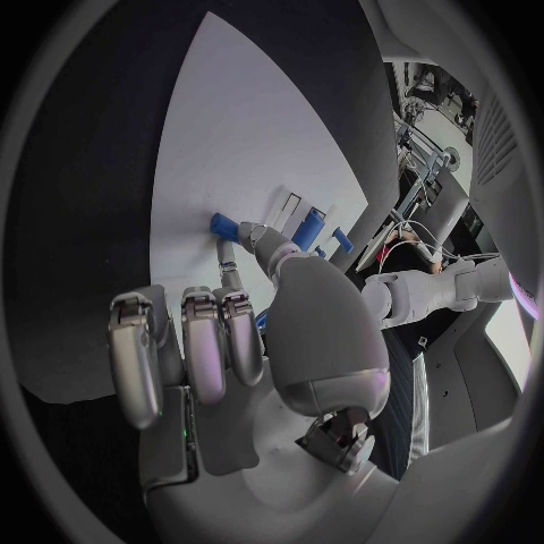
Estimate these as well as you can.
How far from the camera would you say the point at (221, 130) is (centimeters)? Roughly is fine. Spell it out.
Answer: eight centimetres
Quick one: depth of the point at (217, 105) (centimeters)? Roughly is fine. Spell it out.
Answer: seven centimetres
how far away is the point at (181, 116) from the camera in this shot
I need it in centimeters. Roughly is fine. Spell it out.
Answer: six centimetres
